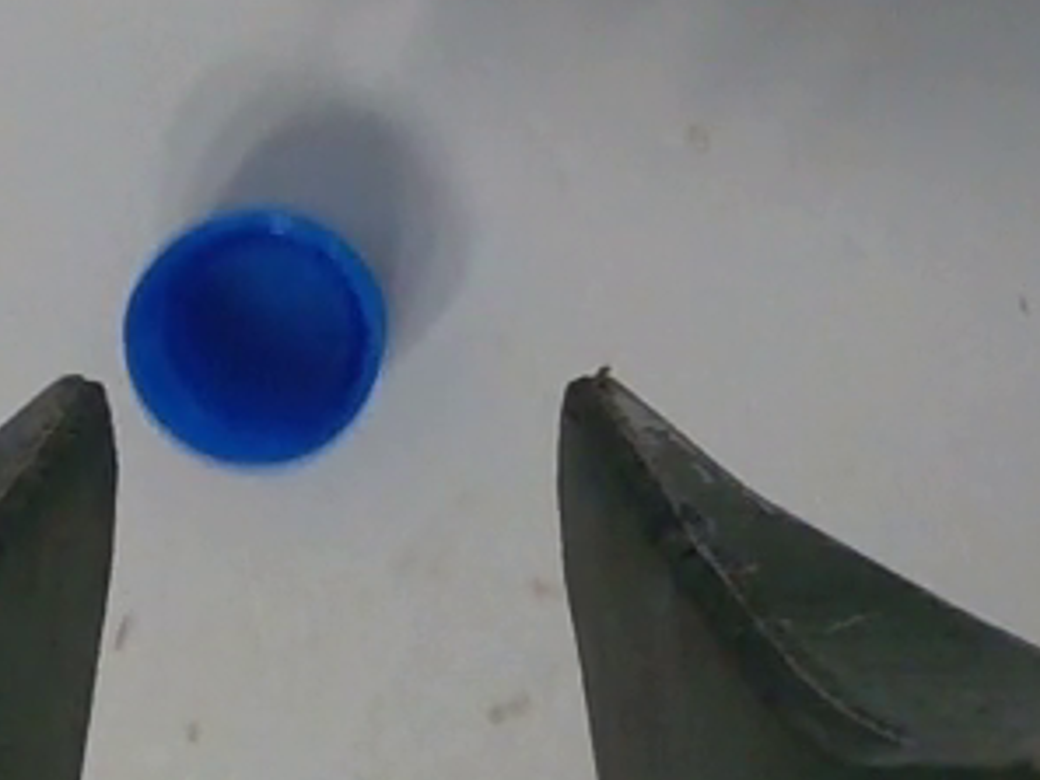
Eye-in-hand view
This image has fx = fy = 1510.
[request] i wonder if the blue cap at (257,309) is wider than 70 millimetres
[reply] No
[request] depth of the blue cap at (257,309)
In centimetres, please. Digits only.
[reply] 18.3
